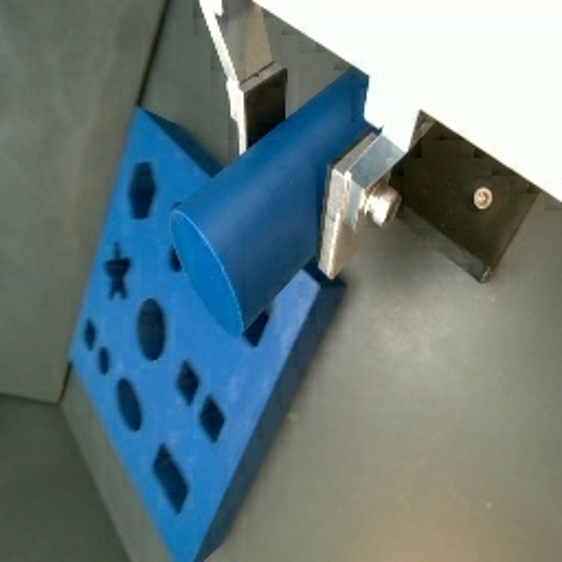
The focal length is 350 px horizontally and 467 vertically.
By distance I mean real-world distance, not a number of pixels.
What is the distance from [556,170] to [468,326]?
17.7 cm

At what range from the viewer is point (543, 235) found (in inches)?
7.74

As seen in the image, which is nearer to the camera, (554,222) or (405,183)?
(554,222)

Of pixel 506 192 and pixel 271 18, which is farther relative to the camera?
pixel 271 18

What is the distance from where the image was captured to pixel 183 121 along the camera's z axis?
0.36 meters

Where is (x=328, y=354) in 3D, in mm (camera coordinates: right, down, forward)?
(42, 42, 271)

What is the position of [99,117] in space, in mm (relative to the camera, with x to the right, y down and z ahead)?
(-199, -142, 388)

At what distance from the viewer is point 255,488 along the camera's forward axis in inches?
12.19

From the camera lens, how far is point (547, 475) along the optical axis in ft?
0.64

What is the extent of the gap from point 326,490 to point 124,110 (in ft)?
1.20

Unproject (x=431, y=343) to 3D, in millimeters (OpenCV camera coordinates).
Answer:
(105, 30, 230)

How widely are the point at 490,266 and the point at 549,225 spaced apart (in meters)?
0.04

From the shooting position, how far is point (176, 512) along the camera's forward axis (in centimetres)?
29.5

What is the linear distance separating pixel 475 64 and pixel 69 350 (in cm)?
53.1

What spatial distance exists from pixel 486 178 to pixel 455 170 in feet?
0.06

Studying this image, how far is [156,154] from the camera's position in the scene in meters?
0.31

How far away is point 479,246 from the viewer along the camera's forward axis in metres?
0.21

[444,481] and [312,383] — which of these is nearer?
[444,481]

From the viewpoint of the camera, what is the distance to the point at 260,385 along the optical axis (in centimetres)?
24.6

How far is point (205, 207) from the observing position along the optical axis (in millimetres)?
115

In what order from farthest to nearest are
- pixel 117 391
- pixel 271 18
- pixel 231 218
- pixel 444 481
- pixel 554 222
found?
pixel 117 391 > pixel 271 18 > pixel 444 481 > pixel 554 222 > pixel 231 218

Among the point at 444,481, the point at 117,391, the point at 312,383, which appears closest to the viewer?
the point at 444,481
